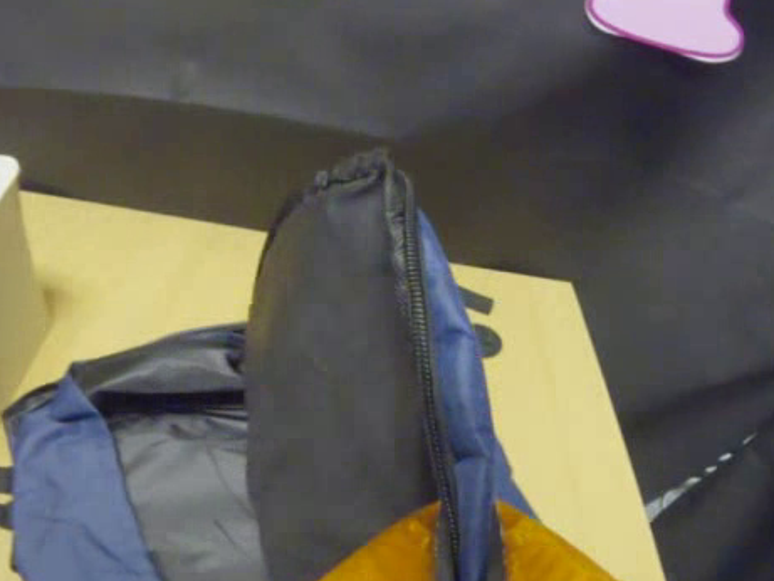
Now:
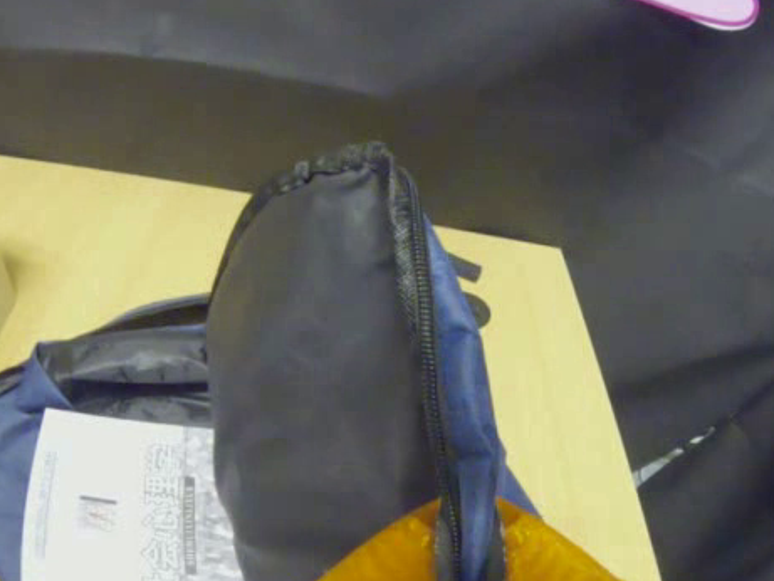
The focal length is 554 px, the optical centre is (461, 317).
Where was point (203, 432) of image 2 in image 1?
[226, 444]
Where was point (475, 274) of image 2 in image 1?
[488, 307]
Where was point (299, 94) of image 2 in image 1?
[318, 138]
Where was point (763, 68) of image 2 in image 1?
[754, 96]
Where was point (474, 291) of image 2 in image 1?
[485, 322]
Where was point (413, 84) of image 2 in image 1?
[424, 127]
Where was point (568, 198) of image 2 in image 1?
[576, 234]
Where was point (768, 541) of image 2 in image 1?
out of view
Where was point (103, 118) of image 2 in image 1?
[133, 158]
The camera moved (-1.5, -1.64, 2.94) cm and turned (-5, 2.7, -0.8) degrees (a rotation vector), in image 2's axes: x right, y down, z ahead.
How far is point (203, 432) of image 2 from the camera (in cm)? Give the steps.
In image 1: (226, 444)
Lens distortion: too large to triangulate
Depth by eye ≈ 35.0 cm
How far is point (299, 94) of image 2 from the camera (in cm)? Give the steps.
In image 1: (318, 138)
Lens distortion: too large to triangulate
Depth by eye ≈ 51.9 cm
